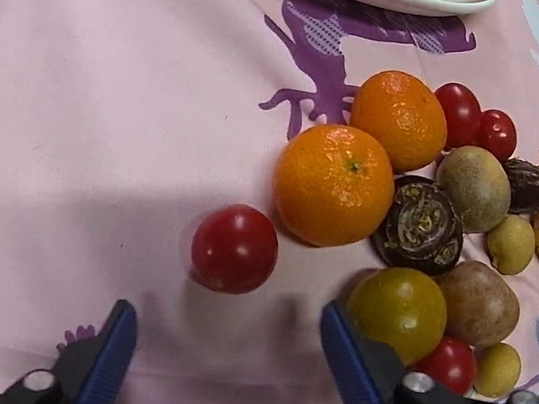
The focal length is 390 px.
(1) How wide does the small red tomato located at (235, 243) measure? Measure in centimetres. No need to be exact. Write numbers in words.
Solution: three centimetres
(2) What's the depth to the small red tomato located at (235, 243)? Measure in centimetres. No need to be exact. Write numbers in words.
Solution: thirteen centimetres
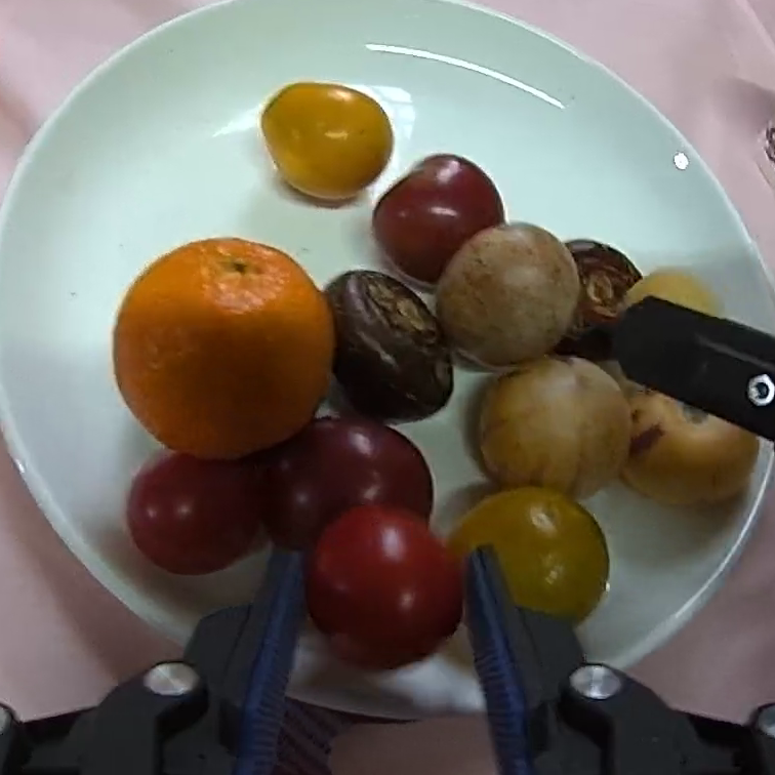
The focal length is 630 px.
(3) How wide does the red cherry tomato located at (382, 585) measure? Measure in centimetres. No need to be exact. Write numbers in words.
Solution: three centimetres
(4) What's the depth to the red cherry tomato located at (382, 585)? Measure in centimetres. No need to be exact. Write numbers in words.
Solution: eleven centimetres
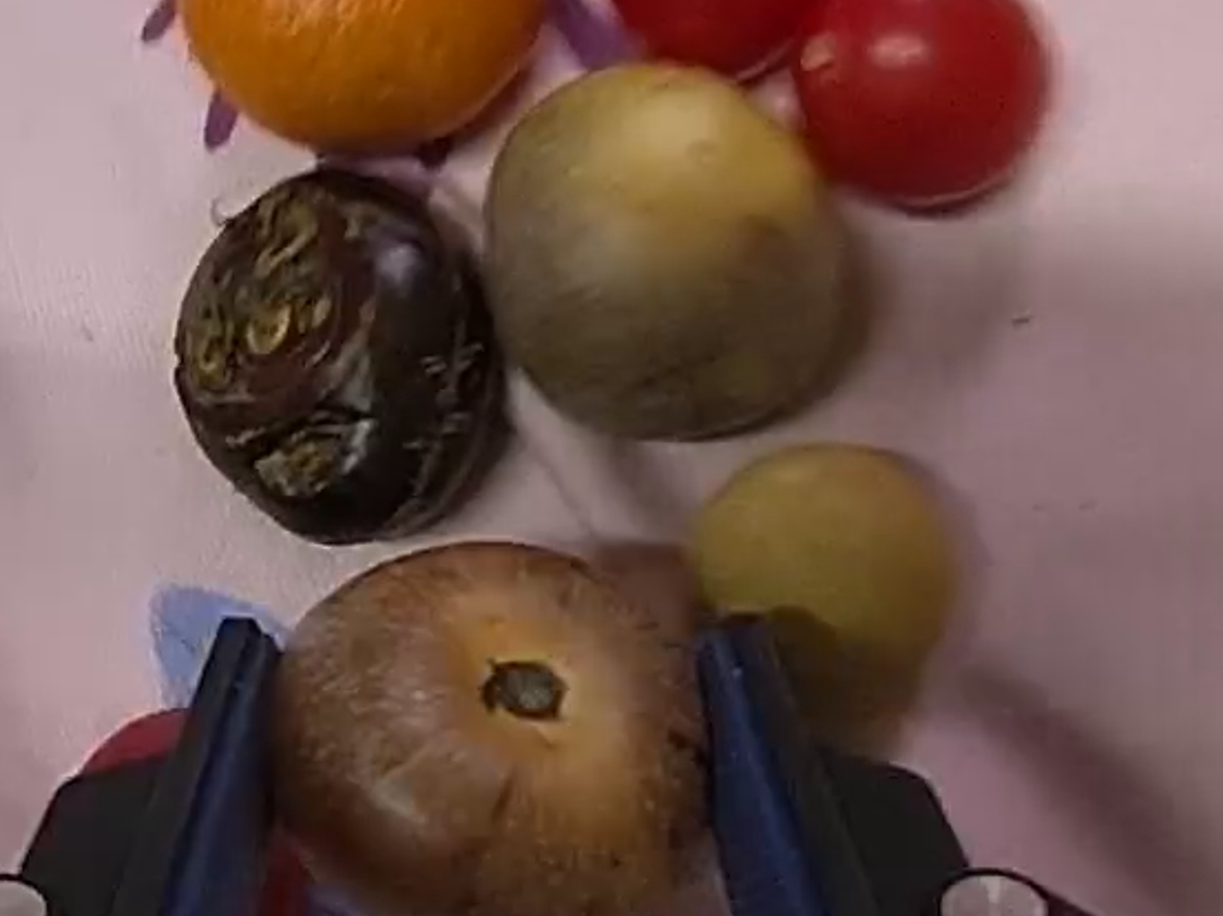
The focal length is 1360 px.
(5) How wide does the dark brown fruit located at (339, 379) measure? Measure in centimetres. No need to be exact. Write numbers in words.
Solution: four centimetres
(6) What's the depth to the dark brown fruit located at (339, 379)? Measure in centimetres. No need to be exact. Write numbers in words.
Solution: fifteen centimetres
